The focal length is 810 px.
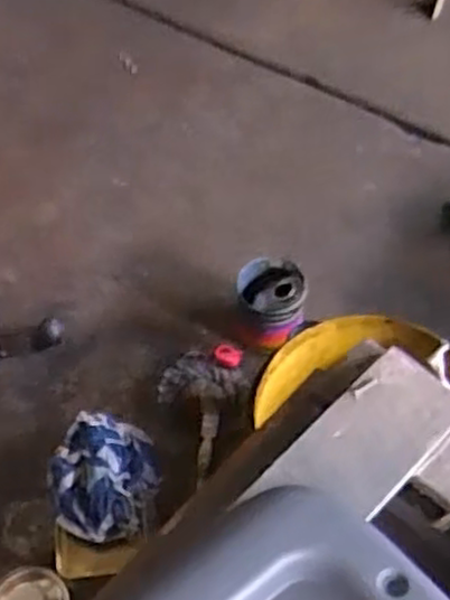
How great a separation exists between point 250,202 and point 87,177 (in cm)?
29.1

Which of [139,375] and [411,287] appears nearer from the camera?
[139,375]

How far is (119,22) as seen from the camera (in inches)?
63.30

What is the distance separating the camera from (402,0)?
5.502 ft

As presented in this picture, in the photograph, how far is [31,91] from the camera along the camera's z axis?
5.051ft

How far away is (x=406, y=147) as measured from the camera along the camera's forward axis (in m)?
1.45

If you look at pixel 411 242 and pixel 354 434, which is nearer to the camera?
pixel 354 434

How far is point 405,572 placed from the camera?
0.42m

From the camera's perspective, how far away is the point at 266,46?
1.82m

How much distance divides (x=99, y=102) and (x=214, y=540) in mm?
1188

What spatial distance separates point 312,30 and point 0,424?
108.1cm

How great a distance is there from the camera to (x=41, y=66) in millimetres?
1559

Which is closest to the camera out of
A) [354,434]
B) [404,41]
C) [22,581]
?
[354,434]

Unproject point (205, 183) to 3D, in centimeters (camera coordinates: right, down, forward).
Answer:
(-3.3, -19.6, 137.9)

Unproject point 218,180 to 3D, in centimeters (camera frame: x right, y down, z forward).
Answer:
(-1.1, -20.1, 138.5)

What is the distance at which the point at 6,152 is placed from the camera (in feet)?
4.78

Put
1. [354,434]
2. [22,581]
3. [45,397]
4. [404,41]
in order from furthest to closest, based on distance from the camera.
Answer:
[404,41], [45,397], [22,581], [354,434]

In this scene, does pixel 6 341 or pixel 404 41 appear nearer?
pixel 6 341

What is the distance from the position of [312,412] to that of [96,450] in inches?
18.13

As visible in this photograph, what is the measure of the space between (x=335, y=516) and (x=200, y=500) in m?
0.10

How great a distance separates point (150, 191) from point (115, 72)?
299mm

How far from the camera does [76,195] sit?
140.6 cm

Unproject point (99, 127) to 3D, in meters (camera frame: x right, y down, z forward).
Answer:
(-0.226, -0.309, 1.472)
